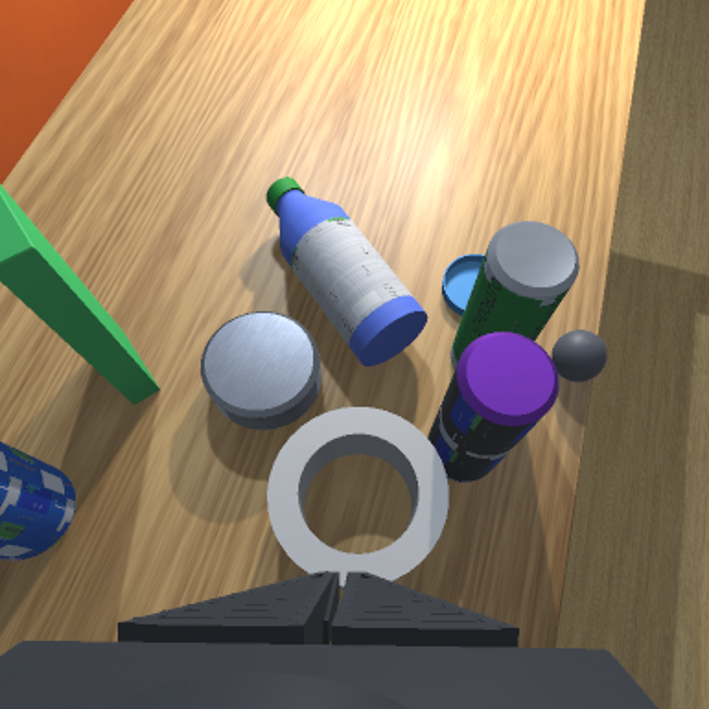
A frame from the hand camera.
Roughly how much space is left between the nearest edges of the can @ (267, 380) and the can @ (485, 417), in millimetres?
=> 89
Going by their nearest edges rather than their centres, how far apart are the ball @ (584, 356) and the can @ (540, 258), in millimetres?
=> 23
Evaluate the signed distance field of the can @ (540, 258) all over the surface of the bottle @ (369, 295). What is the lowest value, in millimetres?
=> 24
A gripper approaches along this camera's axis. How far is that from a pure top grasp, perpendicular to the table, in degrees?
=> 27
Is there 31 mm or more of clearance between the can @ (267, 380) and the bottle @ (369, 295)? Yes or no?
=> no
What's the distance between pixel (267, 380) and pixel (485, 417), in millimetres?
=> 170
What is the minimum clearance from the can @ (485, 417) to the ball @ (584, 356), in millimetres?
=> 67
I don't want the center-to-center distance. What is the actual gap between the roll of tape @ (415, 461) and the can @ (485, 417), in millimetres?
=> 4
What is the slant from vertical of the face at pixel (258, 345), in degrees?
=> 90
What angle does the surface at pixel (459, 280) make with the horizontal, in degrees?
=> 1
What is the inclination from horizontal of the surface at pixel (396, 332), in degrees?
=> 90
